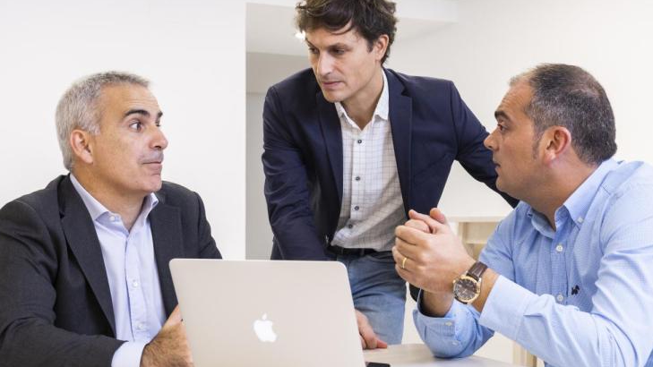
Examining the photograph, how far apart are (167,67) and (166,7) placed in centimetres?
38

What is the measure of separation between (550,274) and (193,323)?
0.76 meters

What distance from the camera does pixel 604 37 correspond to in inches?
193

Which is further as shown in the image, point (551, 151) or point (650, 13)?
point (650, 13)

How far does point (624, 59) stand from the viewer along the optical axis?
4.76 m

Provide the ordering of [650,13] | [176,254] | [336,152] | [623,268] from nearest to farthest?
1. [623,268]
2. [176,254]
3. [336,152]
4. [650,13]

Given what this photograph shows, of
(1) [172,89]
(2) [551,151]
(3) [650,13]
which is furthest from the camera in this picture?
(1) [172,89]

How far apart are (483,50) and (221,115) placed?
1.90m

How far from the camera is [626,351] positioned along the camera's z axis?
1361mm

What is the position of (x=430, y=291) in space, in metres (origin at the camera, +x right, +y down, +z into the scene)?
(0.20, 0.21, 1.63)

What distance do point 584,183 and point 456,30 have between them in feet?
15.6

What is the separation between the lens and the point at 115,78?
7.25 ft

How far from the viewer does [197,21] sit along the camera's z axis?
5.61 metres

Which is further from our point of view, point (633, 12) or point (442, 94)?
point (633, 12)

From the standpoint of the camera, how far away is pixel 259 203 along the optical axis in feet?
32.2

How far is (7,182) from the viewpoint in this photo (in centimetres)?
511

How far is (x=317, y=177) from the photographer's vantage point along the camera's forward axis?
258 cm

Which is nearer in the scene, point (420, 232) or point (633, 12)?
point (420, 232)

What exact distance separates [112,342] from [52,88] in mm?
3953

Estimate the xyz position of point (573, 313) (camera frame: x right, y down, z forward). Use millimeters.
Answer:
(414, 218, 1404)

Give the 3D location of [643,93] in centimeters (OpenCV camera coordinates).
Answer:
(175, -50, 463)

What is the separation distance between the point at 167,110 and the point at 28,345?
3.96 metres

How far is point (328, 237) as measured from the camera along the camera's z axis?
2570mm
